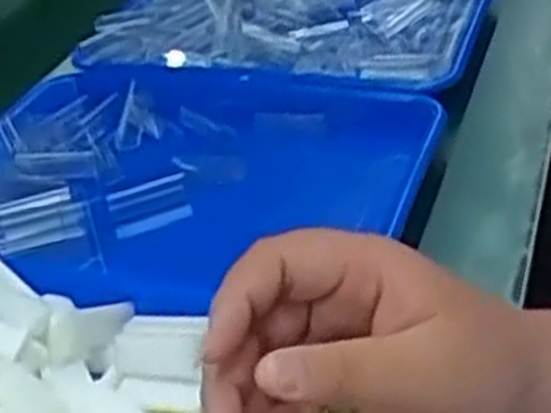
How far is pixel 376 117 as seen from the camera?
0.667 meters

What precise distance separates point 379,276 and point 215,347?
0.065 metres

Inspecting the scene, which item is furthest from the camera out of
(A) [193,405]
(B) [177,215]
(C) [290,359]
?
(B) [177,215]

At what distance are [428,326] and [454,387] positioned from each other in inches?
0.93

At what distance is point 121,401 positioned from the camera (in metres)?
0.460

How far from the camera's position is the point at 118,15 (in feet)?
2.564

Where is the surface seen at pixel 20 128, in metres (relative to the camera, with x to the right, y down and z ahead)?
(-0.189, -0.058, 0.695)

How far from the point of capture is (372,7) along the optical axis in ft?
2.582

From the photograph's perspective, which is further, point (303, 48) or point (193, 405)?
point (303, 48)

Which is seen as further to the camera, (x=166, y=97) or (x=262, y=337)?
(x=166, y=97)

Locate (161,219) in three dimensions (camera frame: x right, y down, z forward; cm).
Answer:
(-7.7, 0.9, 63.6)

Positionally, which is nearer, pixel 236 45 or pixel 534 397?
pixel 534 397

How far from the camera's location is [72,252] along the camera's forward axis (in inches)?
22.77

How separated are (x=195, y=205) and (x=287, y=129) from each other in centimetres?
8.9

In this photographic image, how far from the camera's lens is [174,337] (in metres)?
0.478

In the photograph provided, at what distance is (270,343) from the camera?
0.362 metres

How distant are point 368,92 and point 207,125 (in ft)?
0.418

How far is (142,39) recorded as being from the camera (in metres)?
0.771

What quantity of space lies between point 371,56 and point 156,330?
32.6 cm

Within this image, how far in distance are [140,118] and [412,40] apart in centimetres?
22.5

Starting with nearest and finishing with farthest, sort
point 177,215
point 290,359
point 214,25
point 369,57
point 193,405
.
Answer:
point 290,359, point 193,405, point 177,215, point 369,57, point 214,25

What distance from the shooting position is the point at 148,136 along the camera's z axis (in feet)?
2.327

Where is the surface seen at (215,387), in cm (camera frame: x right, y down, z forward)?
(-2.1, 6.4, 33.3)
